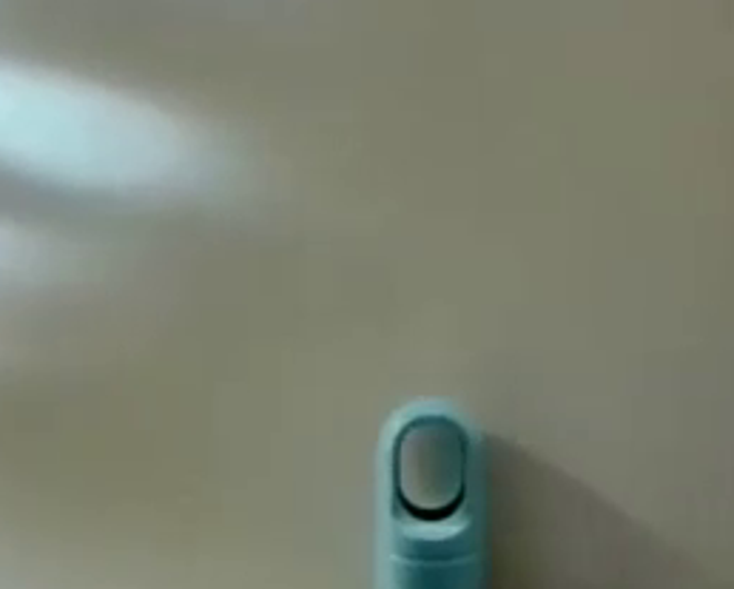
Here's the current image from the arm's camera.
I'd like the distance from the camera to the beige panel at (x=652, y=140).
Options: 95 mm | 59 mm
95 mm
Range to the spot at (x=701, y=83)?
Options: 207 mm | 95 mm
95 mm
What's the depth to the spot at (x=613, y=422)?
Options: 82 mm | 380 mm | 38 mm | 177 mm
82 mm
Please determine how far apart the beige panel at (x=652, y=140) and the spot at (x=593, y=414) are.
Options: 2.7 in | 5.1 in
2.7 in
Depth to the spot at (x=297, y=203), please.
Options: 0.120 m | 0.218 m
0.120 m
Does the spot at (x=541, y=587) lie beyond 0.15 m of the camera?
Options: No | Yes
No
